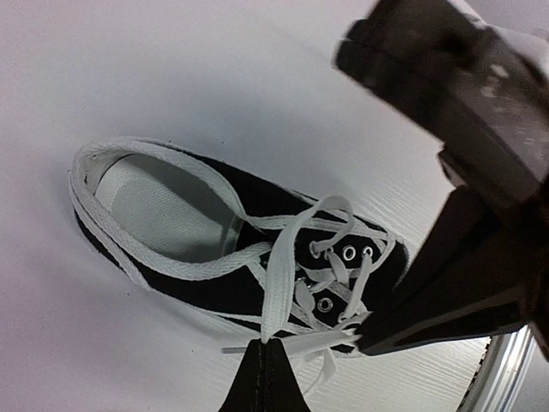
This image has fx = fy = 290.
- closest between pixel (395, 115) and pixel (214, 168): Pixel (214, 168)
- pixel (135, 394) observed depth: 158 millimeters
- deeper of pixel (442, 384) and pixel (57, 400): Pixel (442, 384)
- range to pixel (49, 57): 177 millimeters
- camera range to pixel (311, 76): 231 millimeters
